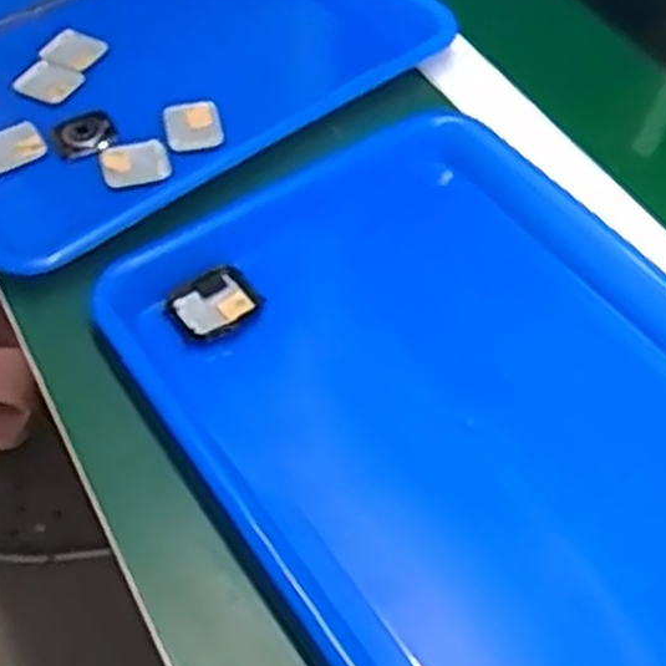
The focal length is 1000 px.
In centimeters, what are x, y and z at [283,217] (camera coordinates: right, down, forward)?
(-2.8, -6.3, 53.8)

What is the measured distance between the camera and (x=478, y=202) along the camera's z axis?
1.831ft

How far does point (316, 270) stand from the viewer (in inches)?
21.49

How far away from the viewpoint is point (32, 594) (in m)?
1.170

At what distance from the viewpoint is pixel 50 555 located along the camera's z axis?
1171 mm

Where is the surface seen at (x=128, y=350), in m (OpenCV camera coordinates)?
(-0.106, 0.009, 0.507)

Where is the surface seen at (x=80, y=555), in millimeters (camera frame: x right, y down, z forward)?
(-303, 265, 1169)

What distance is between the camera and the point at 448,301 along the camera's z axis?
554 mm

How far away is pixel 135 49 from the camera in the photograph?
641mm

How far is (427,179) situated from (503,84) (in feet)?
0.487

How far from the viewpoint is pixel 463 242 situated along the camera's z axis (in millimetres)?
555

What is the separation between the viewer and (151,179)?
57.2 cm

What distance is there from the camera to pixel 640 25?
1.014 m
